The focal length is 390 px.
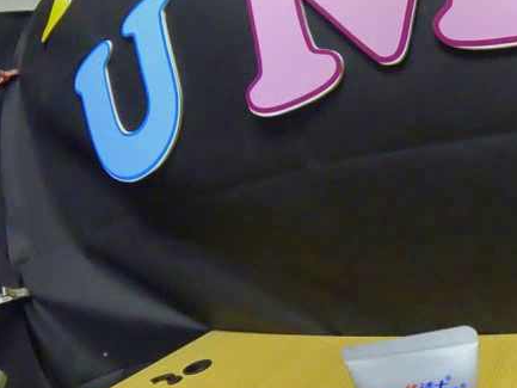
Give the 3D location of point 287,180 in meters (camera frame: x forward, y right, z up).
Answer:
(0.437, 0.032, 0.018)

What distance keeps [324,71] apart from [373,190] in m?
0.15

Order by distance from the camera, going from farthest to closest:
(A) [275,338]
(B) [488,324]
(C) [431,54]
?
(A) [275,338]
(B) [488,324]
(C) [431,54]

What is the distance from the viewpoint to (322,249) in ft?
1.47

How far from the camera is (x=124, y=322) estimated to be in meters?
0.83

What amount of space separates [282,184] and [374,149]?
124mm

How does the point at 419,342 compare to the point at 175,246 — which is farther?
the point at 175,246

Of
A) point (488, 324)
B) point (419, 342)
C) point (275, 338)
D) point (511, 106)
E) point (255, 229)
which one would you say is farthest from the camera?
point (275, 338)

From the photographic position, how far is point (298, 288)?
508 mm

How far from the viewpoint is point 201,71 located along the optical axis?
1.521ft

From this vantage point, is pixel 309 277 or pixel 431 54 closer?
pixel 431 54

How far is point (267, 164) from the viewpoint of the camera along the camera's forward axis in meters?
0.45

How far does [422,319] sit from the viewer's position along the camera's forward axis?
400 mm

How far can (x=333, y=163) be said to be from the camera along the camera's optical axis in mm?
392

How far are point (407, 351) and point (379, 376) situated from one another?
0.01m

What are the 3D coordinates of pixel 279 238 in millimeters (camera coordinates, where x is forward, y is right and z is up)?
(483, 27, -63)

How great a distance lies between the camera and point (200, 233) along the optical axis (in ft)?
1.91

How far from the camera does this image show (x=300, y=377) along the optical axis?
16.65 inches

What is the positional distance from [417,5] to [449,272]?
1.011 feet

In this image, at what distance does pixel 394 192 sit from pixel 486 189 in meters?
0.09

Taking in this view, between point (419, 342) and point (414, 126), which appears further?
point (414, 126)

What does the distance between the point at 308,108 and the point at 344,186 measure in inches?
4.00

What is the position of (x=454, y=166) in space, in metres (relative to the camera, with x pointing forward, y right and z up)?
(0.314, 0.173, 0.033)
